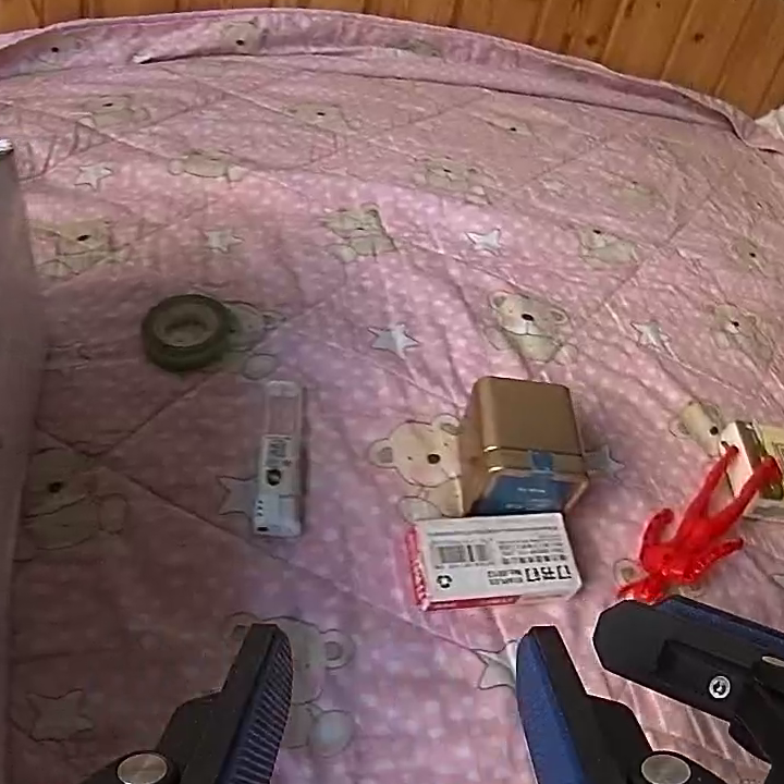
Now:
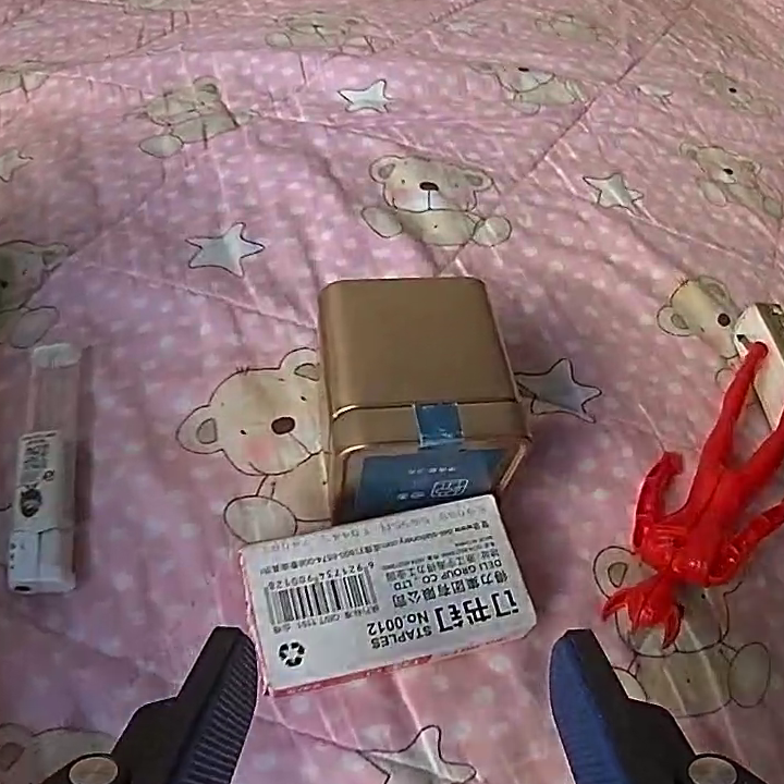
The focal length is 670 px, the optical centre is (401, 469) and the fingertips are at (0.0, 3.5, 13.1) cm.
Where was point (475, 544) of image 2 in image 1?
[549, 538]
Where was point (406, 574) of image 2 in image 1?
[510, 547]
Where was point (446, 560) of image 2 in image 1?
[533, 543]
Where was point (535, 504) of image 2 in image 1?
[581, 526]
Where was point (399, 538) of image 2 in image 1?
[506, 528]
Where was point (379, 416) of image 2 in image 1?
[509, 453]
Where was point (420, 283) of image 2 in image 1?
[527, 383]
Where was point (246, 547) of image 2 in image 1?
[415, 523]
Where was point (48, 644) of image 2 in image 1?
[278, 566]
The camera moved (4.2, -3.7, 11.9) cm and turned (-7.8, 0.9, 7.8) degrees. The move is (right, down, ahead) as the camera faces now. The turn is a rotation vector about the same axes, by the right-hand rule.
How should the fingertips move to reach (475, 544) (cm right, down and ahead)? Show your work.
Match in image 1: (549, 538)
Lens distortion: small
Without the rotation = (549, 538) rotated by (7.8, -0.9, -7.8) degrees = (539, 427)
Parallax in y = 427 - 544 = -117 px
Pixels from centre = 427 - 469 = -42 px
Depth = (focal length * move down - pixels from centre * move ahead) / parallax = (670 * (-3.7) - (-42) * 11.9) / (-117) = (-2479 - (-499.8)) / (-117) = -1979.2 / (-117) = 16.9 cm
Right of the camera = (x - centre x) * depth / focal length = (475 - 401) * 16.9 / 670 = 1.9 cm
Down from the camera = (y - centre y) * depth / focal length = (544 - 469) * 16.9 / 670 = 1.9 cm
Offset = (right, down, depth) - fingertips = (1.9, 1.9, 16.9) - (0.0, 3.5, 13.1) = (1.9, -1.6, 3.8) cm
Would closing now pinch that exact spot? no
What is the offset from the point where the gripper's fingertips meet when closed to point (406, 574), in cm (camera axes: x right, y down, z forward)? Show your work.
Match in image 1: (510, 547)
Lens distortion: small
Without the rotation = (510, 547) rotated by (7.8, -0.9, -7.8) degrees = (502, 441)
Parallax in y = 441 - 574 = -133 px
Pixels from centre = 441 - 469 = -28 px
Depth = (focal length * move down - pixels from centre * move ahead) / parallax = (670 * (-3.7) - (-28) * 11.9) / (-133) = (-2479 - (-333.2)) / (-133) = -2145.8 / (-133) = 16.1 cm
Right of the camera = (x - centre x) * depth / focal length = (406 - 401) * 16.1 / 670 = 0.1 cm
Down from the camera = (y - centre y) * depth / focal length = (574 - 469) * 16.1 / 670 = 2.5 cm
Offset = (right, down, depth) - fingertips = (0.1, 2.5, 16.1) - (0.0, 3.5, 13.1) = (0.1, -1.0, 3.0) cm
Would closing now pinch that exact spot? no
